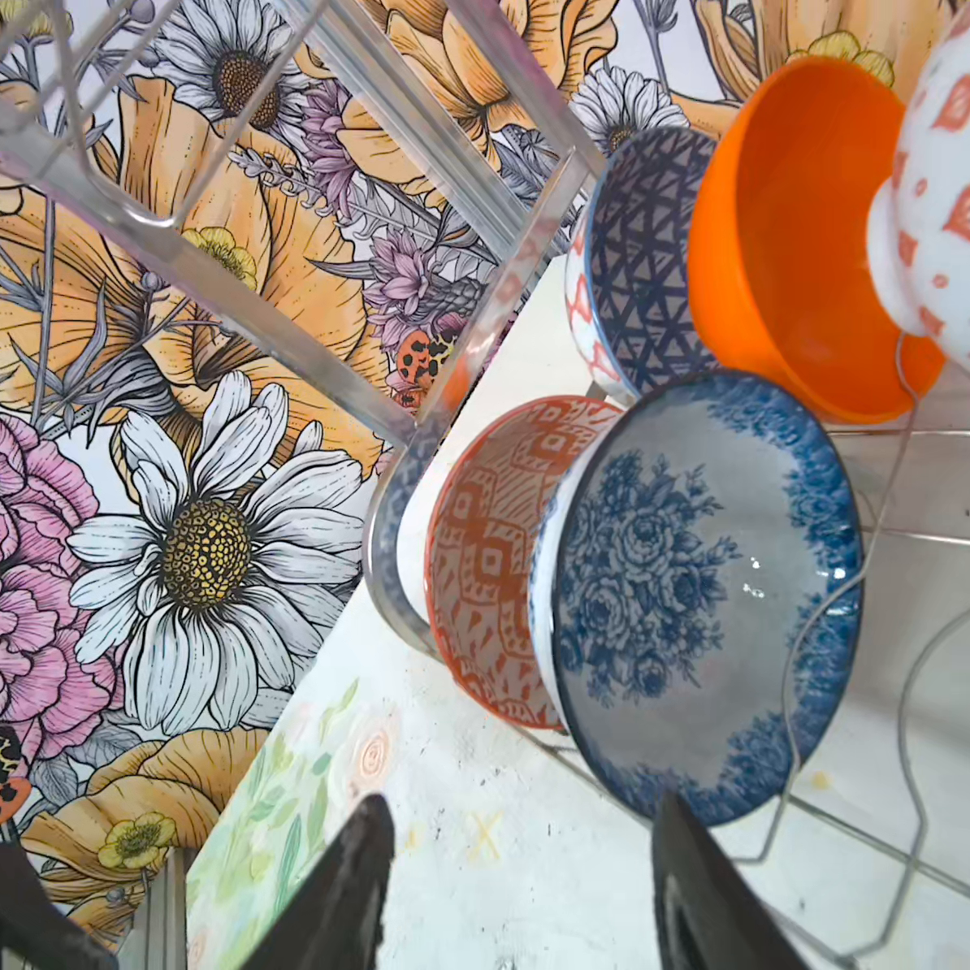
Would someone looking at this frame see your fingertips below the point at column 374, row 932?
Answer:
no
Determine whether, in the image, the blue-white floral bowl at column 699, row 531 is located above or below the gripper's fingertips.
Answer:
above
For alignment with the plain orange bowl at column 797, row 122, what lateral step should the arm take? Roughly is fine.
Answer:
10 cm to the right
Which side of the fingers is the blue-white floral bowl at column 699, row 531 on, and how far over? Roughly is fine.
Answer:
7 cm to the right
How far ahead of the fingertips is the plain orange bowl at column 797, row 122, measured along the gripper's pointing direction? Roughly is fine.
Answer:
15 cm
